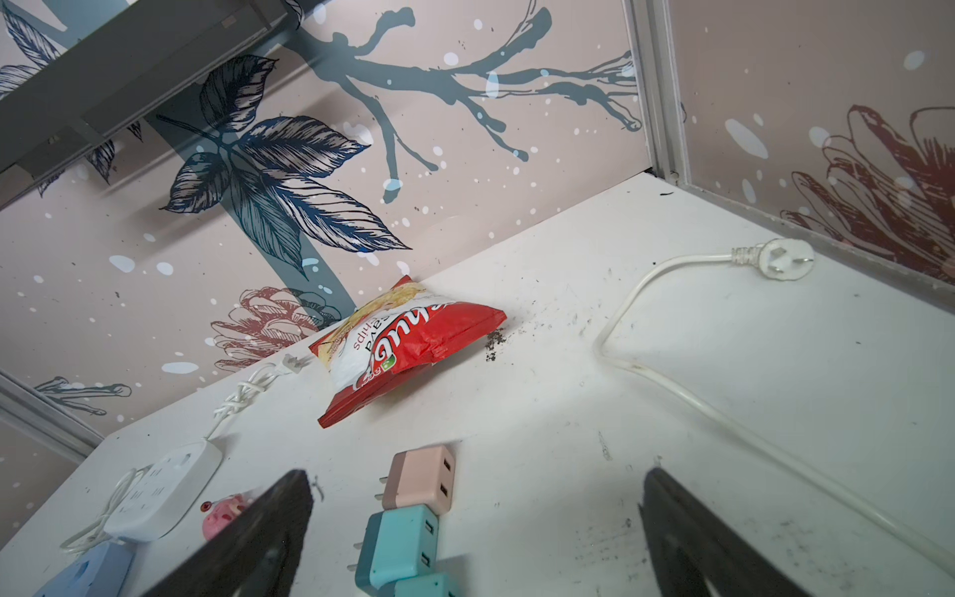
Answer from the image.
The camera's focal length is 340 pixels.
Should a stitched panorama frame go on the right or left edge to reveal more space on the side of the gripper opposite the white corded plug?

left

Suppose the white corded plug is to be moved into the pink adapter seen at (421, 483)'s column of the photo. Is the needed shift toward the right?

no

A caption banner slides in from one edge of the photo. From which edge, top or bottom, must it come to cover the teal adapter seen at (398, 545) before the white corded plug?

bottom

